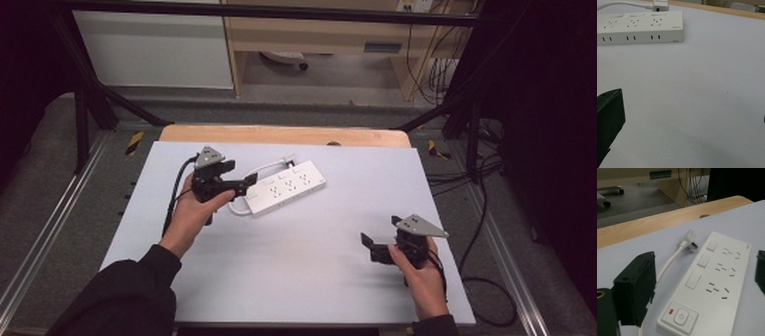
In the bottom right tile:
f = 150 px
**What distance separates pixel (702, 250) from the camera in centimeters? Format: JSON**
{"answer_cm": 27.1}

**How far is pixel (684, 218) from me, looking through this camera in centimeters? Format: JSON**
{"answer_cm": 43.2}

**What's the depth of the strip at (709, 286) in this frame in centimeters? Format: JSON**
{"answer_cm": 21.7}

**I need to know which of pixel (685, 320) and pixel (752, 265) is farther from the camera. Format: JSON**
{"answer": "pixel (752, 265)"}

